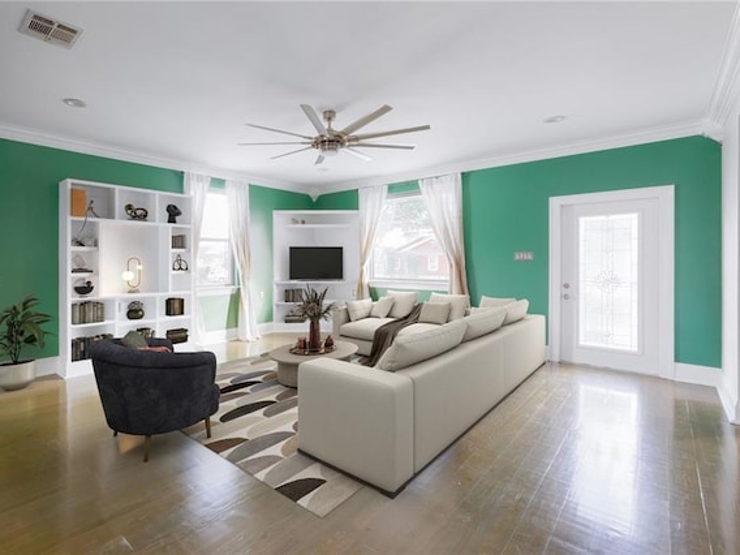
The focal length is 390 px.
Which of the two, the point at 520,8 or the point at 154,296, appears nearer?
the point at 520,8

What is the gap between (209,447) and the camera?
9.48 feet

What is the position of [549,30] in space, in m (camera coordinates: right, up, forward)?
(1.19, 1.63, 2.50)

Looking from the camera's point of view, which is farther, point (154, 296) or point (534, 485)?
point (154, 296)

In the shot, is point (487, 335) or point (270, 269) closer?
point (487, 335)

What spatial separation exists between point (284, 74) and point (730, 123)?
13.3ft

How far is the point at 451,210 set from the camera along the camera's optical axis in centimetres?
592

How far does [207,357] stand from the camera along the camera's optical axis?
2.84 meters

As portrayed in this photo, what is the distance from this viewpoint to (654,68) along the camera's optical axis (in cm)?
296

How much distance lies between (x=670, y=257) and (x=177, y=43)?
5.16 m

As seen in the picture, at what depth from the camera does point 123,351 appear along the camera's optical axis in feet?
8.78

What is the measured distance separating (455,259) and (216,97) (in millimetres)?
3789

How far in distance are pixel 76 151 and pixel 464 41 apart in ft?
16.1

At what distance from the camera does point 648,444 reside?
2.73 meters

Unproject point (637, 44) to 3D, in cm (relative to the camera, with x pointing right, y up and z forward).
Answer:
(190, 165, 265)

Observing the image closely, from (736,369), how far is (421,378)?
2840 mm

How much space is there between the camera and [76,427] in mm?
3301

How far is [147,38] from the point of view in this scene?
270 cm

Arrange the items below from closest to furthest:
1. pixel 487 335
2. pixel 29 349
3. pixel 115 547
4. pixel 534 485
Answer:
pixel 115 547
pixel 534 485
pixel 487 335
pixel 29 349

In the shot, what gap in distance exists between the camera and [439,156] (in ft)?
18.2

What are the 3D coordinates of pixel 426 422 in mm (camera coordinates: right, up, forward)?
(370, -935, 2471)

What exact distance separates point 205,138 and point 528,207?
4279 mm

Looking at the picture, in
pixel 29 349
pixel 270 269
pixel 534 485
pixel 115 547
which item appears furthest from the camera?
pixel 270 269
